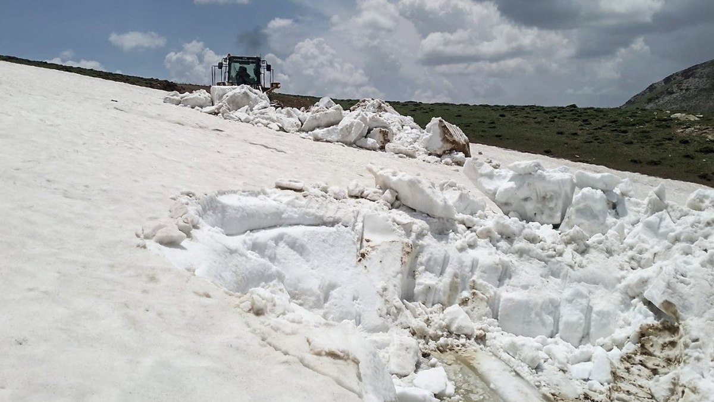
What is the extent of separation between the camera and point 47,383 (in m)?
2.44

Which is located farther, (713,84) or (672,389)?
(713,84)

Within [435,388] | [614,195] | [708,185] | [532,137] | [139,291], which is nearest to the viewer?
[139,291]

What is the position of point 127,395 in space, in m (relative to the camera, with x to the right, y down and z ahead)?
(-1.14, 0.97, 2.50)

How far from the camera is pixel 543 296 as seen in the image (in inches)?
243

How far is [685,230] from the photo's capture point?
6109mm

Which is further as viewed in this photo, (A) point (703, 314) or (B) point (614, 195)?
(B) point (614, 195)

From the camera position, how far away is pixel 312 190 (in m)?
6.95

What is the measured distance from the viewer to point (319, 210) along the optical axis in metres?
6.51

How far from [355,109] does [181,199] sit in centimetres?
1229

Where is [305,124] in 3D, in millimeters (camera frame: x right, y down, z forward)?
(-1549, -2310, 15125)

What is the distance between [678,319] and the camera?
5.33m

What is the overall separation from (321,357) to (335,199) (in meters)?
3.74

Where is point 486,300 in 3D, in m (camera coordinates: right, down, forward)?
(1.57, 1.20, 6.09)

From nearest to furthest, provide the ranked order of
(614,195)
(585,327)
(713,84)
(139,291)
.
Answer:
1. (139,291)
2. (585,327)
3. (614,195)
4. (713,84)

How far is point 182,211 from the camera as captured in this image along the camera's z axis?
505 centimetres

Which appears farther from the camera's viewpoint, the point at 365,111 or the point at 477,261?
the point at 365,111

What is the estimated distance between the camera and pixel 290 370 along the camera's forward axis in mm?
3168

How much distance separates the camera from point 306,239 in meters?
6.00

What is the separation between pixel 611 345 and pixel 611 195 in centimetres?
235

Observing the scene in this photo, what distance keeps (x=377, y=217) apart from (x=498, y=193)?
7.34ft

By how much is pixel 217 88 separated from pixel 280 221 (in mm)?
12113

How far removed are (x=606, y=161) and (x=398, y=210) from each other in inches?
590
